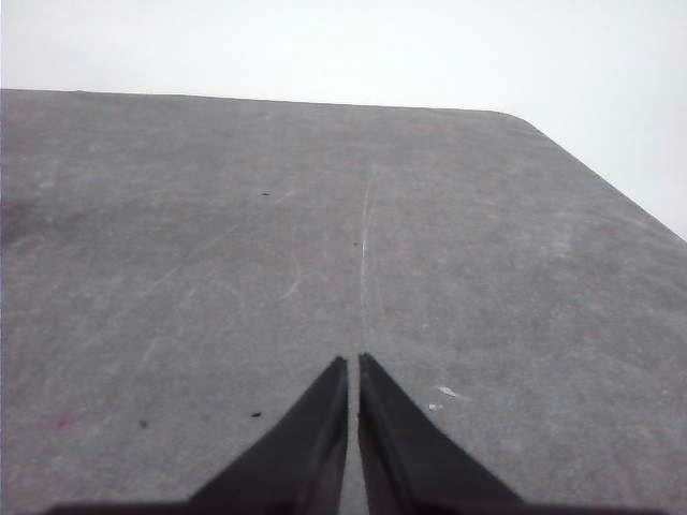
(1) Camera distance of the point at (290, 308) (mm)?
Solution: 314
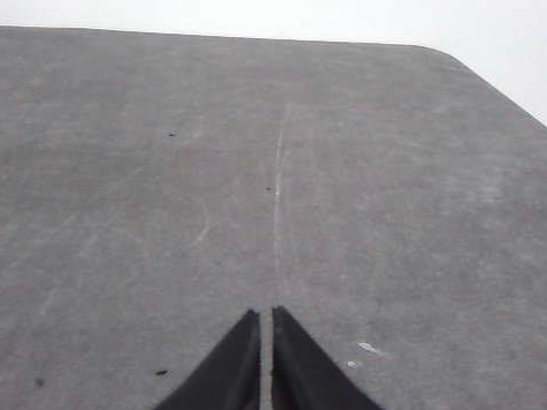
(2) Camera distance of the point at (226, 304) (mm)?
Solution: 284
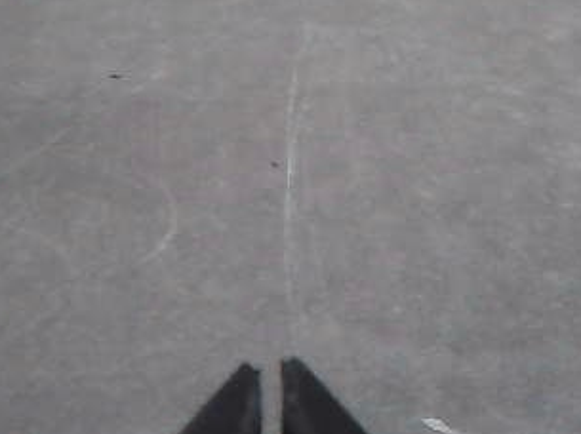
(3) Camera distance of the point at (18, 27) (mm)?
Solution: 476
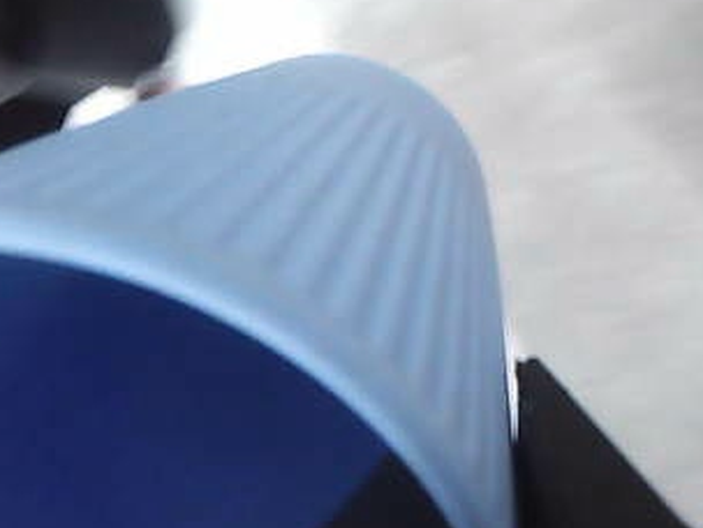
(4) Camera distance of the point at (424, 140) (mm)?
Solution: 235
